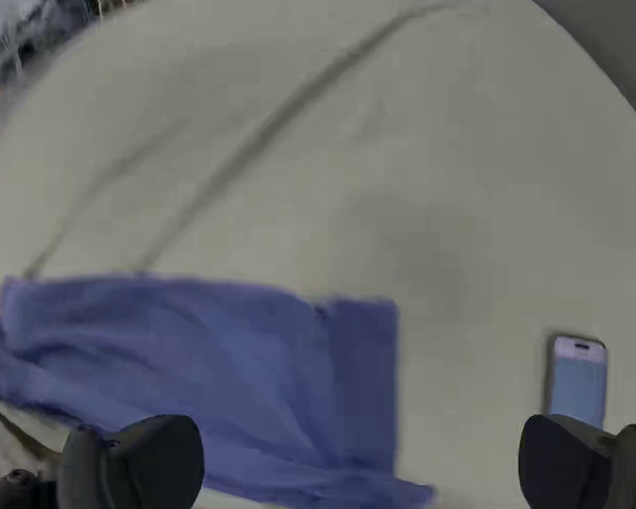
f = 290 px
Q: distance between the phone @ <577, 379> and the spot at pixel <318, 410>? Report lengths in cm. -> 24.3 cm
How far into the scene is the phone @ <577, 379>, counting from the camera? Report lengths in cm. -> 18.1 cm
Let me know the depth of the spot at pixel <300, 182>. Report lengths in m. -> 0.302 m
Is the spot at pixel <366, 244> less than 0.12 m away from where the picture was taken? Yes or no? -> no
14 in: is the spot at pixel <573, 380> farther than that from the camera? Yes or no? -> no
